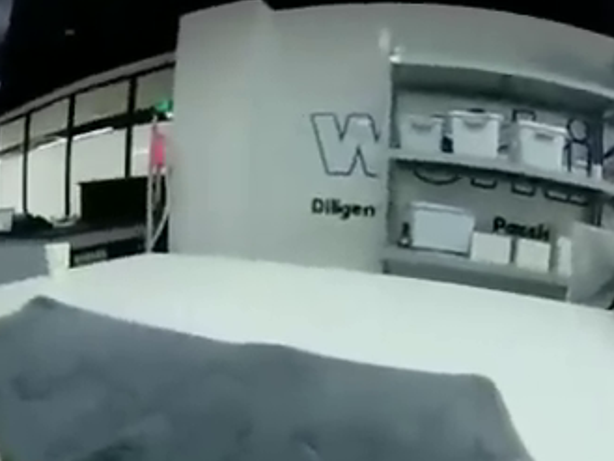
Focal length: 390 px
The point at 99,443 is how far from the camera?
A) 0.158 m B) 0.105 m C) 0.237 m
C
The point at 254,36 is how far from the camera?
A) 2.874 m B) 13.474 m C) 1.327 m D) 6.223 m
A
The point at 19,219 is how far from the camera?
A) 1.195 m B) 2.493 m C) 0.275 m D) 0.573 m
B
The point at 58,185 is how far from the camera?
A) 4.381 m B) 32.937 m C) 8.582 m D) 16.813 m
A
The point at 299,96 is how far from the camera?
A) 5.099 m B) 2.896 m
B
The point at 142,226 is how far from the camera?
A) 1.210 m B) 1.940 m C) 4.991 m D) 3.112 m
D
